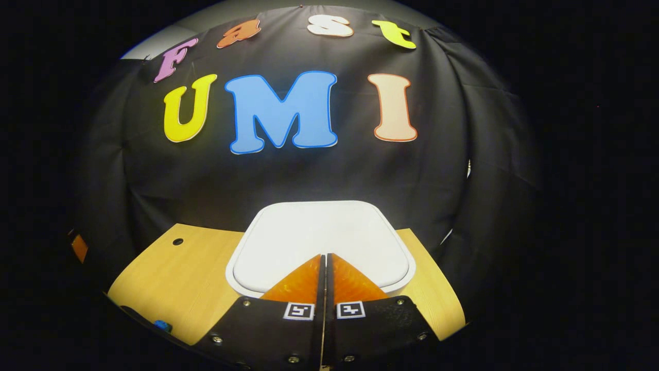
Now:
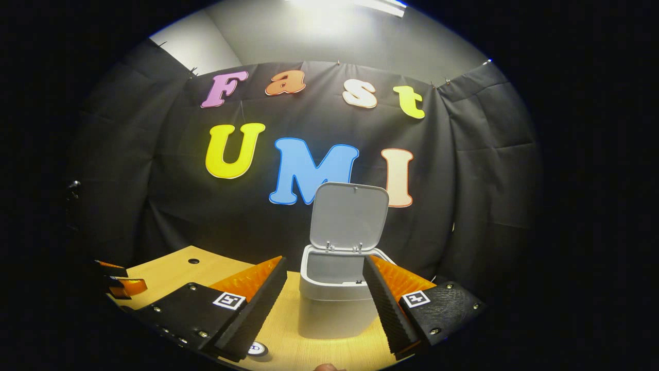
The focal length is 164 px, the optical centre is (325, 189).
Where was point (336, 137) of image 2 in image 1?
[304, 66]
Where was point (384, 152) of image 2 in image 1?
[371, 78]
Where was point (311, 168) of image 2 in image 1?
[274, 103]
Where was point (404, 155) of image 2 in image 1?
[399, 81]
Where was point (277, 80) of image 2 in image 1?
[230, 34]
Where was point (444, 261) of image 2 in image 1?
[460, 213]
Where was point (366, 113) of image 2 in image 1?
[341, 41]
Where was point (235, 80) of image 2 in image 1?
[185, 48]
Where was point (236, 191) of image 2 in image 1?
[197, 152]
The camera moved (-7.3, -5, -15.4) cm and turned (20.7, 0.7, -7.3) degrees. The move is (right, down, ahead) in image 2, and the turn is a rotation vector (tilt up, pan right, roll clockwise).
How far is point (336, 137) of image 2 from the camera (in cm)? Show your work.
Match in image 1: (304, 66)
Lens distortion: too large to triangulate
Depth by eye: about 68.1 cm
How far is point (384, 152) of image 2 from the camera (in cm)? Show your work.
Match in image 1: (371, 78)
Lens distortion: too large to triangulate
Depth by eye: about 69.5 cm
